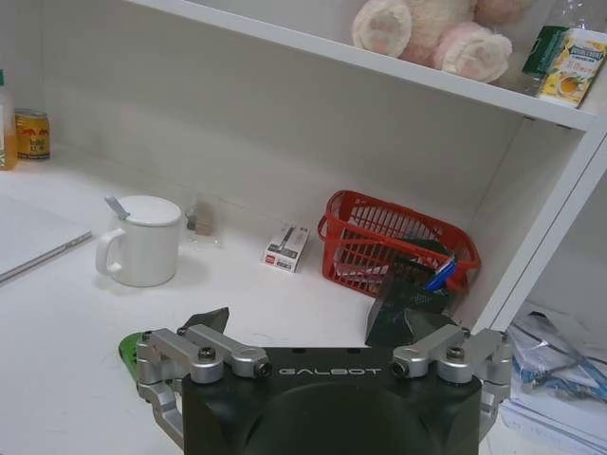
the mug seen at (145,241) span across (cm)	9.7
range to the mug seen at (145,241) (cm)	46.0
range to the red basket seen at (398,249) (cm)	55.1
